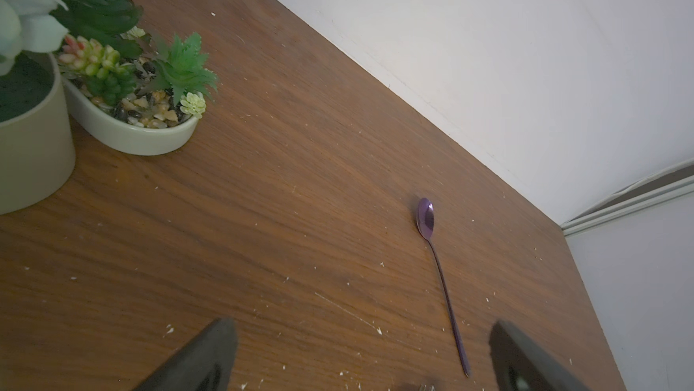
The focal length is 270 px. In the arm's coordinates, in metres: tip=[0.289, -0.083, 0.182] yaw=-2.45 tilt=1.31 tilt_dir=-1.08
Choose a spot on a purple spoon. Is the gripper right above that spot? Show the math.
Purple spoon: at (424, 217)
Going straight down, the gripper lands at: (218, 384)
Offset right in the image ~ 0.227 m
Offset up in the image ~ 0.211 m
Image right, in the arm's axes = (cos(yaw), sin(yaw)) = (cos(-2.45), sin(-2.45)) = (-0.770, -0.638)
Image up, in the arm's axes = (-sin(yaw), cos(yaw)) = (0.638, -0.770)
Move = offset right * image right + offset up * image up = 0.227 * (-0.770, -0.638) + 0.211 * (0.638, -0.770) = (-0.040, -0.307) m
Goal = tip + move = (0.289, -0.083) + (-0.040, -0.307) = (0.249, -0.390) m
Distance to move = sqrt((-0.040)**2 + (-0.307)**2) = 0.310 m
Lined up (within 0.02 m)? 0.310 >= 0.02, so no
